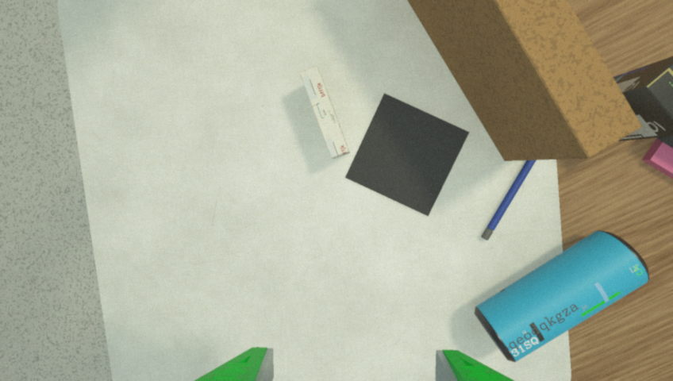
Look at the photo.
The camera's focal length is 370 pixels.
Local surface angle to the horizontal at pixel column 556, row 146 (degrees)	90°
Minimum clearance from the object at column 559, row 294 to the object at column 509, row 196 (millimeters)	43 mm
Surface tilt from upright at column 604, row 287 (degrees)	90°
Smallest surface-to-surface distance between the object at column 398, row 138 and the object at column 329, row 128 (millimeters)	5 mm
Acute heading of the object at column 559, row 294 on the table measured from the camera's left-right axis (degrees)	35°
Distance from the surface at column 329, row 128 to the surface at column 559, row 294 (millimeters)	232 mm
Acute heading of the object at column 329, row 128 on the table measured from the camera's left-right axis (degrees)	69°
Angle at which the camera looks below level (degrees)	85°
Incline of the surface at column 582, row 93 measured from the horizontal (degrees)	0°
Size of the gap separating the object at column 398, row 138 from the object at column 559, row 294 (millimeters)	91 mm
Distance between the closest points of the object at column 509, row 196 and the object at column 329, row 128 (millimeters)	146 mm
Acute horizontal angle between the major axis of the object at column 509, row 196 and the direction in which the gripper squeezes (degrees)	61°
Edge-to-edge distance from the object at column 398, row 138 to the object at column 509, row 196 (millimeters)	52 mm
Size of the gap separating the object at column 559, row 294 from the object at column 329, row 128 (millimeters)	180 mm
